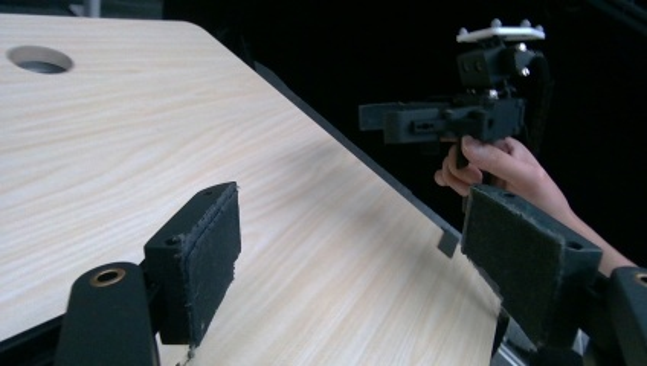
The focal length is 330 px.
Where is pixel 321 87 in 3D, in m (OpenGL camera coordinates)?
(-0.011, 0.421, -1.459)

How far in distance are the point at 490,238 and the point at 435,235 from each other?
1.153ft

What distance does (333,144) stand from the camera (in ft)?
1.522

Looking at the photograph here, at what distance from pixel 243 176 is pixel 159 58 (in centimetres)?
21.4

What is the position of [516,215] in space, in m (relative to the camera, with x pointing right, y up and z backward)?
(0.046, -0.008, -0.079)

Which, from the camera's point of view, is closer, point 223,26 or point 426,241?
point 426,241

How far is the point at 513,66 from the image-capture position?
256 mm

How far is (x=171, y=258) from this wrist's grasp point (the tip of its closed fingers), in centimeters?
6.4

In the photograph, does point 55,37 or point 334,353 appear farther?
point 55,37

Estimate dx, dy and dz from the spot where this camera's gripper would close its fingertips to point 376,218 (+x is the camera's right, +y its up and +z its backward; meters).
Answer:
(0.052, -0.034, -0.278)

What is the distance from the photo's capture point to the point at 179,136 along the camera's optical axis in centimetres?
34.0

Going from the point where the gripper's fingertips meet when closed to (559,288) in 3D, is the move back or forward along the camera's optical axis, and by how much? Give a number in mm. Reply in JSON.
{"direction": "back", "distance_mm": 46}

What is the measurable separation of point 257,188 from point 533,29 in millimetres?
278

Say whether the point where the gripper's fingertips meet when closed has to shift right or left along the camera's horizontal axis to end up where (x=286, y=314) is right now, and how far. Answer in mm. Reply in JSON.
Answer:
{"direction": "left", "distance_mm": 39}

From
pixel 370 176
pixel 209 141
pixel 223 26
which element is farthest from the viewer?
pixel 223 26

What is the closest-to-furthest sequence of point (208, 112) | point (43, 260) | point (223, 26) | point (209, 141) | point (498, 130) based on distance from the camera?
1. point (43, 260)
2. point (498, 130)
3. point (209, 141)
4. point (208, 112)
5. point (223, 26)

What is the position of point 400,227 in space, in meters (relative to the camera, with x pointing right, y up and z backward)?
(0.093, -0.054, -0.400)

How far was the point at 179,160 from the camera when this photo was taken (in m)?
0.317

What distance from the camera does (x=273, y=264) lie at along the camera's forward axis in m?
0.283

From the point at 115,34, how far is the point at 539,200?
50.7cm

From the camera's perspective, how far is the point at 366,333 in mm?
278

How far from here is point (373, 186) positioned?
434 millimetres

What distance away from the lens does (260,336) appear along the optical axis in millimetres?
236

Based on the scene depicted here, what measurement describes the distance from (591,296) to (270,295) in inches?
9.00

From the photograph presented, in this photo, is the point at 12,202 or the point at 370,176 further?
the point at 370,176

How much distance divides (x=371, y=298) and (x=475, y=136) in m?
0.168

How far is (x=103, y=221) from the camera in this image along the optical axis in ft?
0.795
